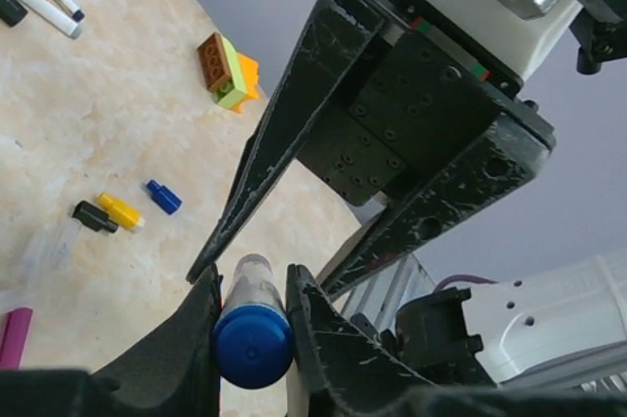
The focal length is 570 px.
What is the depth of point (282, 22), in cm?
75.1
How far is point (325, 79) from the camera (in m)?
0.193
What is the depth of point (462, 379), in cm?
44.2
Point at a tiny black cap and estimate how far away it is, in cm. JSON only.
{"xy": [88, 214], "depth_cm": 41.8}
